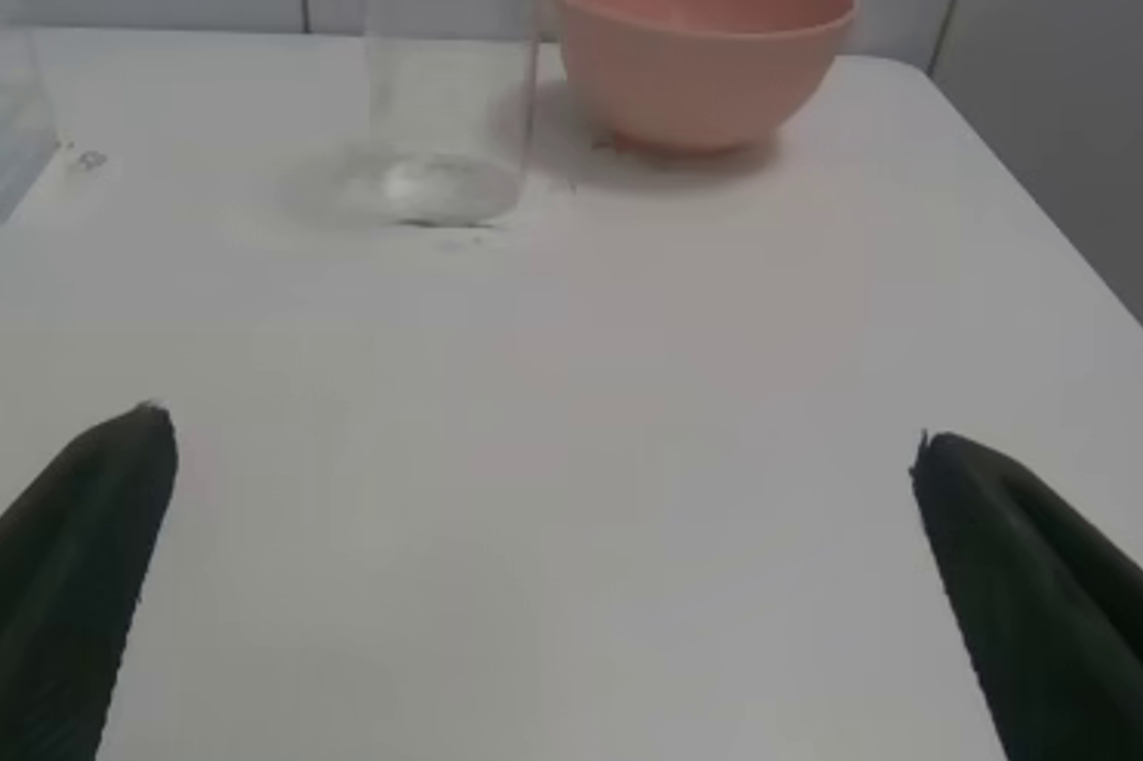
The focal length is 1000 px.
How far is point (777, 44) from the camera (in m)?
0.44
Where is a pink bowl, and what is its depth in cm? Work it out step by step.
Position in the image: (691, 81)
Edges: (565, 49), (836, 49)
Span in the image = 836 - 565 = 271 px
Real span ~ 12.4 cm
Depth = focal length * real span / span in the image = 1000 * 12.4 / 271 = 45.8 cm
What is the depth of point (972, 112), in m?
0.65
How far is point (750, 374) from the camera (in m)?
0.37
